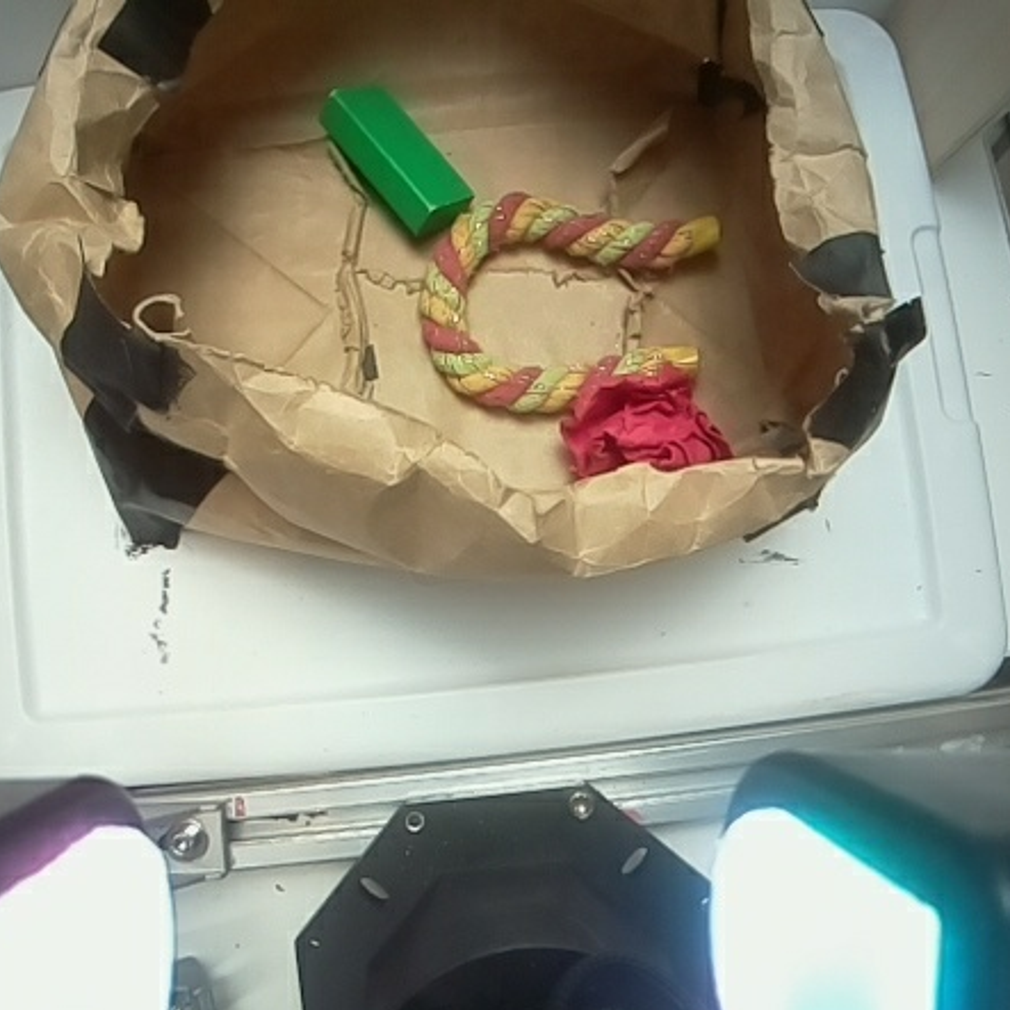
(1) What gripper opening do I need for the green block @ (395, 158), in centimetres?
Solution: About 3.1 cm across.
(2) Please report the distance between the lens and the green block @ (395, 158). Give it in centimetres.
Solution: Approximately 27.6 cm.
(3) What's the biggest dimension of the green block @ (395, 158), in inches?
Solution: About 2.7 in.
